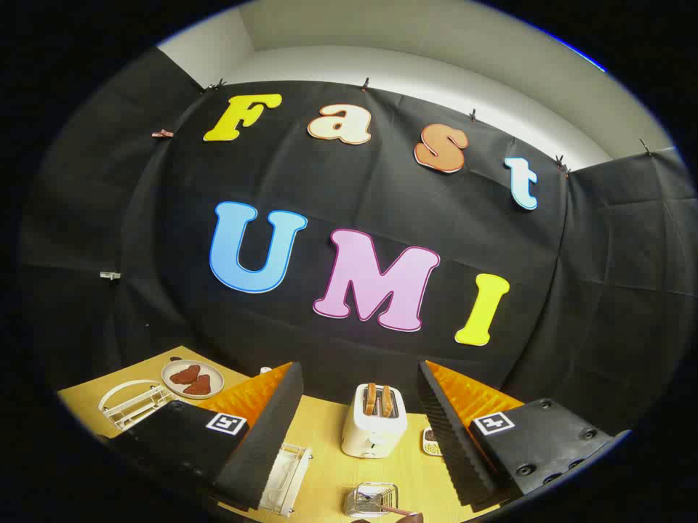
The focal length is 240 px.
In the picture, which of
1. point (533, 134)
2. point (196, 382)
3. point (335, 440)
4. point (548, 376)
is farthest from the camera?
point (533, 134)

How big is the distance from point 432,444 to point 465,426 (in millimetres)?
627

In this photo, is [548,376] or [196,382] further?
[548,376]

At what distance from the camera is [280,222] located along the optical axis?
2.346 ft

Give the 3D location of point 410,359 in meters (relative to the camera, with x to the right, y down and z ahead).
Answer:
(0.201, 0.376, 0.712)

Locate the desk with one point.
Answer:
(323,465)

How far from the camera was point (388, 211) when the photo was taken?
72.7cm

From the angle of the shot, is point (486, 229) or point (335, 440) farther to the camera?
point (486, 229)

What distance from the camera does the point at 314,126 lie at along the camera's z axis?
0.734m

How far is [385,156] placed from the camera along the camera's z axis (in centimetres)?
73.2

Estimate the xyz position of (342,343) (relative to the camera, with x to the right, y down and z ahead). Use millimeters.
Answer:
(-25, 296, 706)

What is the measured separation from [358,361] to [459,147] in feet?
3.127

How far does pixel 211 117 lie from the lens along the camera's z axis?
0.725 metres

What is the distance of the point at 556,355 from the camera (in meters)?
0.656

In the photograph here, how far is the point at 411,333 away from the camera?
2.348ft

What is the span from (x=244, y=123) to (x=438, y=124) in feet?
2.494

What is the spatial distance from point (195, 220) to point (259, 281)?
14.34 inches

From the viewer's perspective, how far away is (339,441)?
42.9 centimetres
